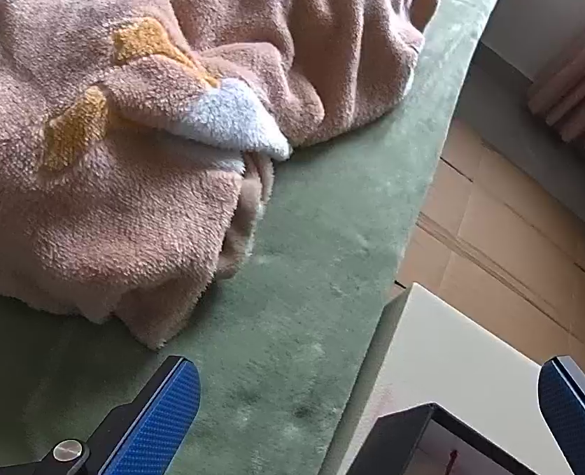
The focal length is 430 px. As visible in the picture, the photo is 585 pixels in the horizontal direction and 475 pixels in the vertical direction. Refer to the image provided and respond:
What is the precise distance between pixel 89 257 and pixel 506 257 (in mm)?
1051

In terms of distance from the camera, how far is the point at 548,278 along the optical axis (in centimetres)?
102.8

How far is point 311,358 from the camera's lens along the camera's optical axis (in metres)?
0.25

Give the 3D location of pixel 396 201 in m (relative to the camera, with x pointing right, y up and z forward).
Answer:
(0.085, 0.029, 0.346)

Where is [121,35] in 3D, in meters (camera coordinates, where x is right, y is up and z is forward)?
(-0.096, 0.106, 0.201)

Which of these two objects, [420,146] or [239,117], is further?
[420,146]

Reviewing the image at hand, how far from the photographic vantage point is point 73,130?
17.3cm

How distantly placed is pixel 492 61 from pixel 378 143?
4.675 ft

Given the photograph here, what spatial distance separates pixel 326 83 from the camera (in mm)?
331

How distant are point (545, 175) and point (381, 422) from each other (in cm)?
136.3

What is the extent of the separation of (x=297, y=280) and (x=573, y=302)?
3.550ft

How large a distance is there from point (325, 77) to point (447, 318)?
0.697 feet

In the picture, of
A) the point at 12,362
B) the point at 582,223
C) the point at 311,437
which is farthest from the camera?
the point at 582,223

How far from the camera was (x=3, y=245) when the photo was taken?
17.0cm

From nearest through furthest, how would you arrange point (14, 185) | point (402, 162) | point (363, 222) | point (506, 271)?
point (14, 185) < point (363, 222) < point (402, 162) < point (506, 271)

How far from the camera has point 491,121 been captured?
1.32 metres

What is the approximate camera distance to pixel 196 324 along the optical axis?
241 mm

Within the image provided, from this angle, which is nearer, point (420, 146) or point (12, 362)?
point (12, 362)

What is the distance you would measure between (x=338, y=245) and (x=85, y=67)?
0.657 feet

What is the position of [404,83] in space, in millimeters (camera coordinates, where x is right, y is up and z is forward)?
(102, 147, 380)

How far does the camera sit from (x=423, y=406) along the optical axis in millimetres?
200

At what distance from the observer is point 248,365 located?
237 millimetres
